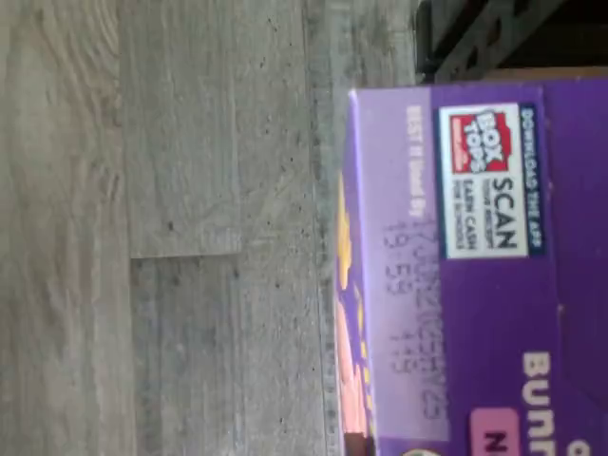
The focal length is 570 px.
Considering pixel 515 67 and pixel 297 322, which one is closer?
pixel 515 67

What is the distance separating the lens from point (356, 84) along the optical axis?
1.466 ft

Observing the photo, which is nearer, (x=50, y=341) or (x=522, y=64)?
(x=522, y=64)

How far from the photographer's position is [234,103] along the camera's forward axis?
1.452 ft

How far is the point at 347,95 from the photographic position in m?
0.45

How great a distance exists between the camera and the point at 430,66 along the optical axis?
419mm

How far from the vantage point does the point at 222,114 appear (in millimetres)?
442

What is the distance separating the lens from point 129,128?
440 mm

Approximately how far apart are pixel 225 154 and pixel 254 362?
0.16 m

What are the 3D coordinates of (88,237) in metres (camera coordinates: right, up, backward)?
(-0.169, 0.000, -0.436)

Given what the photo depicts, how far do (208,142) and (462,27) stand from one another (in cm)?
20.1

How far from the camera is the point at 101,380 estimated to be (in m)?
0.43

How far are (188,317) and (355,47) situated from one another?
0.804 ft

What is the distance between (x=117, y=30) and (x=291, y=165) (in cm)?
16.8

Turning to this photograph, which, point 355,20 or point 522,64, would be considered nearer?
point 522,64

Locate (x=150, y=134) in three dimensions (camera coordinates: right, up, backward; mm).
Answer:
(-124, 79, -440)

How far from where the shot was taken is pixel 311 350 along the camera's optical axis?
1.440ft

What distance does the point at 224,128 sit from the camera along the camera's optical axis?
0.44 m

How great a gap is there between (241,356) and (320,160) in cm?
16.3

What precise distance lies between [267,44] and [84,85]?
0.14 metres

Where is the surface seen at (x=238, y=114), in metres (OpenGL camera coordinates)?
(-0.057, 0.095, -0.442)
